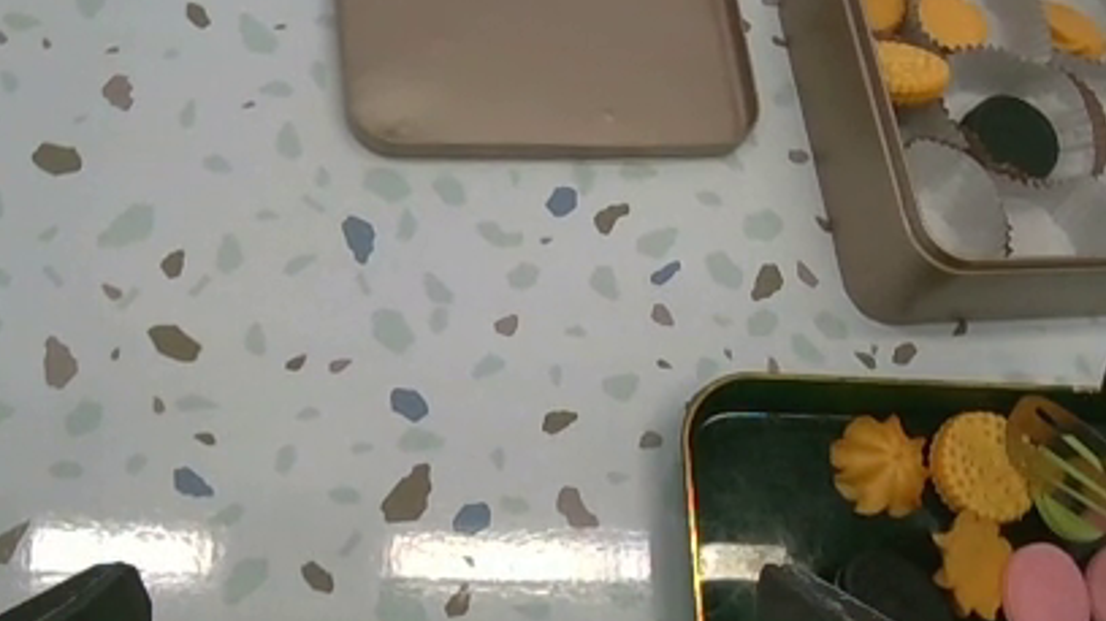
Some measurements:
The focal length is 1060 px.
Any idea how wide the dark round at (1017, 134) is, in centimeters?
4.6 centimeters
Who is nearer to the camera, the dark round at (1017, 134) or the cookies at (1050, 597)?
the cookies
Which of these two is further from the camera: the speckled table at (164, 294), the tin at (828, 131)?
the tin
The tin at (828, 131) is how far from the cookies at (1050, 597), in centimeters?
21.8 centimeters
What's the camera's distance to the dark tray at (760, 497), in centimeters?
42.3 centimeters
